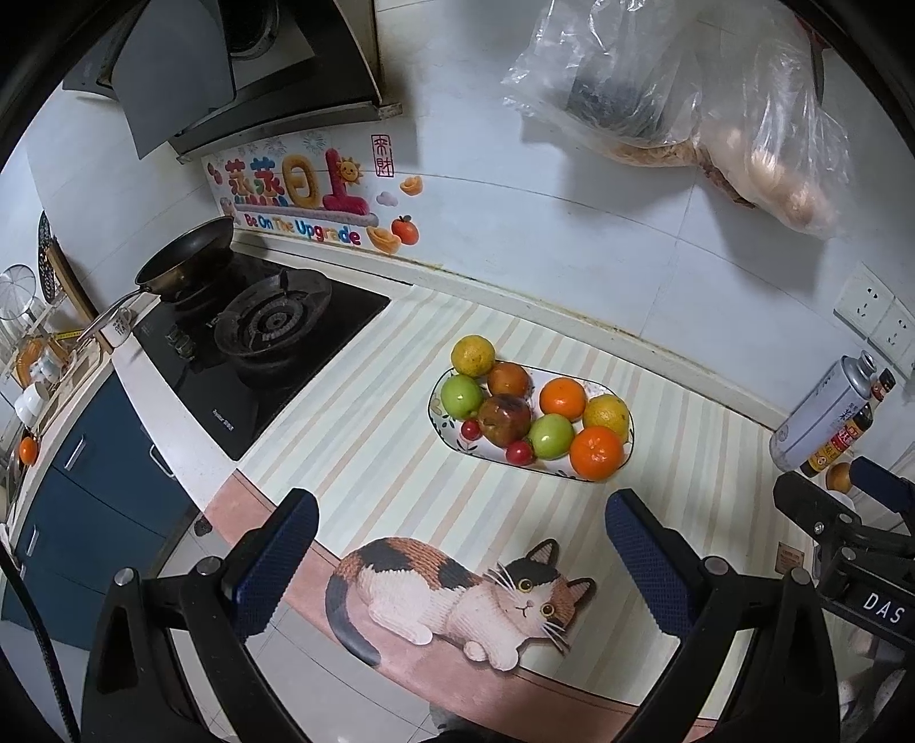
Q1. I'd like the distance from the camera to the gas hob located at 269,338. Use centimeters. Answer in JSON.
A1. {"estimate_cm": 56.4}

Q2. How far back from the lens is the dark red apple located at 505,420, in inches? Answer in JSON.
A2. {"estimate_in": 16.0}

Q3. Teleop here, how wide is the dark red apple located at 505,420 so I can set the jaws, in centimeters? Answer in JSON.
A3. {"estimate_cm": 6.5}

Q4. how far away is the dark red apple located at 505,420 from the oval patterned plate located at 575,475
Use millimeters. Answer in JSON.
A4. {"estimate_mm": 109}

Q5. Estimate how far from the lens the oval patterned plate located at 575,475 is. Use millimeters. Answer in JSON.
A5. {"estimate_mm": 399}

